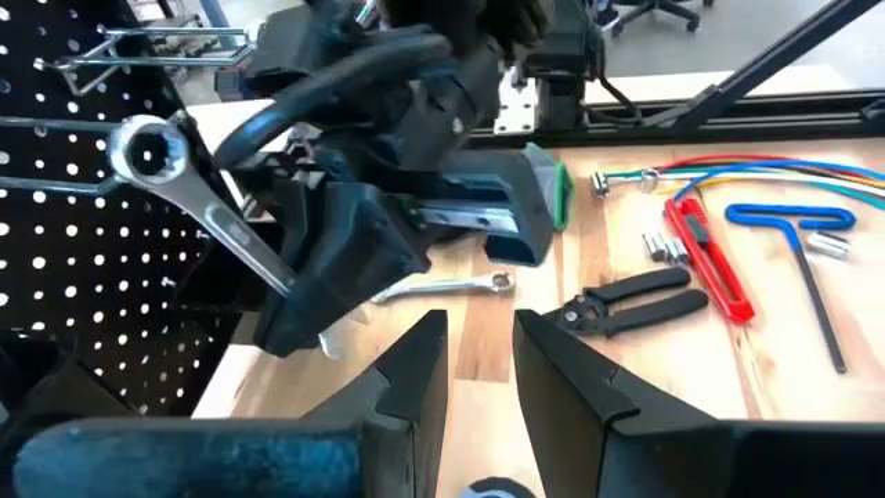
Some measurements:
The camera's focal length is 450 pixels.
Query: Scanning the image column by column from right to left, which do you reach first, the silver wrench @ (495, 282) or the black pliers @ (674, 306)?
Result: The black pliers
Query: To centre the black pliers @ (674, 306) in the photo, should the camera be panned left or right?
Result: Right
